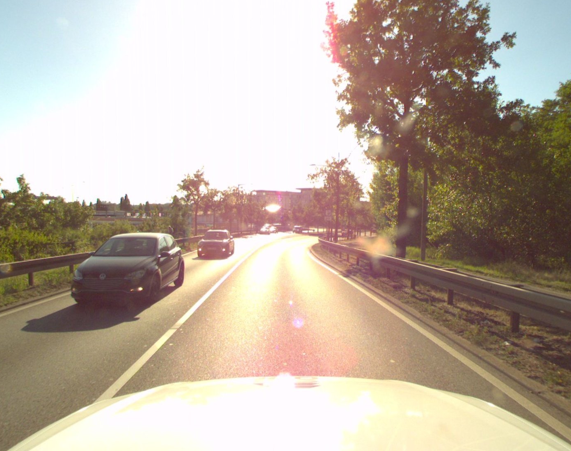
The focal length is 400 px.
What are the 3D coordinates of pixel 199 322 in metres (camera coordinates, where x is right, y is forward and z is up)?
(-1.44, 6.65, -1.60)

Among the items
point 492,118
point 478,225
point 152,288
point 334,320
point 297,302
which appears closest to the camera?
point 334,320

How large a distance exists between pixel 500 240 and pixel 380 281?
8.07 m

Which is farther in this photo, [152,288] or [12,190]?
[12,190]

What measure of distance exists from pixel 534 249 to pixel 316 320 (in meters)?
13.1

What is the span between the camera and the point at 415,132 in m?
12.0

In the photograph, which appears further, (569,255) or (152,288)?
(569,255)

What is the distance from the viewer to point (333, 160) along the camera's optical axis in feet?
80.1

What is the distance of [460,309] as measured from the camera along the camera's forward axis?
689 cm

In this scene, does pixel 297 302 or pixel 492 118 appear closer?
pixel 297 302

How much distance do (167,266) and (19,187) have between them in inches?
685

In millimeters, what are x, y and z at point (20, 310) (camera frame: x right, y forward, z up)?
(-4997, 7430, -1592)

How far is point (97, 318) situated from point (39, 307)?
1945mm

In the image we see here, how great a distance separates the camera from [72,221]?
77.5 feet

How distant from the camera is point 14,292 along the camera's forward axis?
8.53 metres

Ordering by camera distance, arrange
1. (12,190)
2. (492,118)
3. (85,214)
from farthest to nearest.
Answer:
(85,214)
(12,190)
(492,118)

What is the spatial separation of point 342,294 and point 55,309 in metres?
5.91

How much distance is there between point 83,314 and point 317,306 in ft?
14.1

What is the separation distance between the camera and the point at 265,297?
342 inches

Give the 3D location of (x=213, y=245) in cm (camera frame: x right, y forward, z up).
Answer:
(-402, 2193, -109)

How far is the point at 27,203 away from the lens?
62.4ft

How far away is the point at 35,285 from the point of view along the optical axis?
956cm

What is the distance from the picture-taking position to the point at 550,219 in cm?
1496
